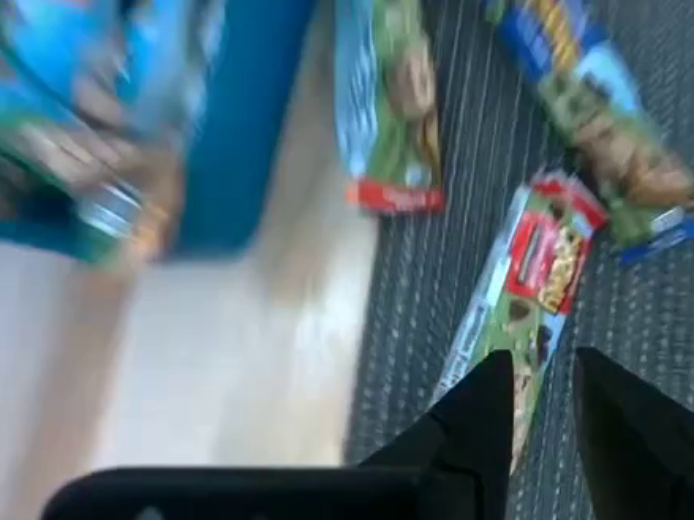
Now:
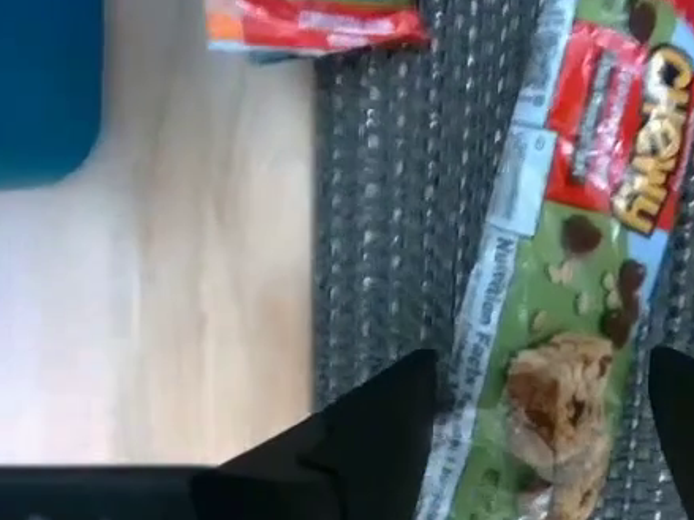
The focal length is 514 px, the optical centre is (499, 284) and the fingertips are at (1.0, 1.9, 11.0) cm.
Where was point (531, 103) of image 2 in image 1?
[502, 242]
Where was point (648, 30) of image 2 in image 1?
[559, 217]
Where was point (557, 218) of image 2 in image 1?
[508, 300]
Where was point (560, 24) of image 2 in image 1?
[519, 207]
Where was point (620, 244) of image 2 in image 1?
[539, 316]
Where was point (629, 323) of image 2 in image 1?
[541, 360]
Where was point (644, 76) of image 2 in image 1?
[556, 237]
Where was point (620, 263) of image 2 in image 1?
[538, 326]
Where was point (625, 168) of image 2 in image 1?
[545, 279]
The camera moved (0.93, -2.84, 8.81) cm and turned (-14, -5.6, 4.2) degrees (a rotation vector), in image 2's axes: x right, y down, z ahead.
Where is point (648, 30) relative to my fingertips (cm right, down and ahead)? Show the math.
Match in image 1: (559, 217)
Lens distortion: small
Corrected for the turn = (559, 217) rotated by (14, 5.6, -4.2) degrees = (606, 73)
Shift in y = 73 - 30 = 43 px
Pixels from centre = 73 - 284 = -211 px
Depth = (focal length * move down - pixels from centre * move ahead) / shift = (514 * (-2.84) - (-211) * 8.81) / 43 = (-1459.76 - (-1858.91)) / 43 = 399.15 / 43 = 9.3 cm
Right of the camera = (x - centre x) * depth / focal length = (648 - 499) * 9.3 / 514 = 2.7 cm
Down from the camera = (y - centre y) * depth / focal length = (30 - 284) * 9.3 / 514 = -4.6 cm
Offset = (right, down, depth) - fingertips = (2.7, -4.6, 9.3) - (1.0, 1.9, 11.0) = (1.7, -6.5, -1.7) cm
Is that point where the fingertips would close? no
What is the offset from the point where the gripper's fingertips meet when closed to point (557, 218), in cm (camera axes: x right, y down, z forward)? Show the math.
Match in image 1: (508, 300)
Lens distortion: small
Corrected for the turn = (508, 300) rotated by (14, 5.6, -4.2) degrees = (556, 170)
Shift in y = 170 - 218 = -48 px
Pixels from centre = 170 - 284 = -114 px
Depth = (focal length * move down - pixels from centre * move ahead) / shift = (514 * (-2.84) - (-114) * 8.81) / (-48) = (-1459.76 - (-1004.34)) / (-48) = -455.42 / (-48) = 9.5 cm
Right of the camera = (x - centre x) * depth / focal length = (557 - 499) * 9.5 / 514 = 1.1 cm
Down from the camera = (y - centre y) * depth / focal length = (218 - 284) * 9.5 / 514 = -1.2 cm
Offset = (right, down, depth) - fingertips = (1.1, -1.2, 9.5) - (1.0, 1.9, 11.0) = (0.1, -3.1, -1.5) cm
Is that point where the fingertips would close? no
